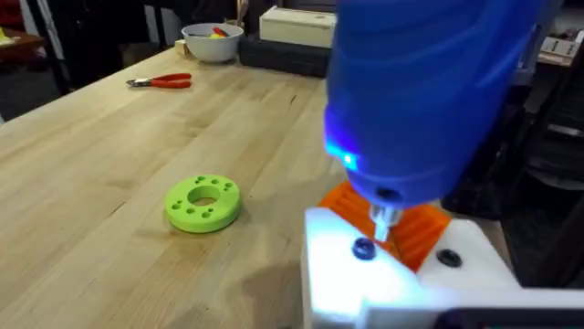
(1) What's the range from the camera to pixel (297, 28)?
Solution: 788 millimetres
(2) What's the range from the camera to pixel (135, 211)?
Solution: 399 millimetres
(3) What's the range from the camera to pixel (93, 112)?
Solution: 601 millimetres
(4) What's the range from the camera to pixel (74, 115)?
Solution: 588 millimetres
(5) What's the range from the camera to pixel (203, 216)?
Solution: 373 millimetres
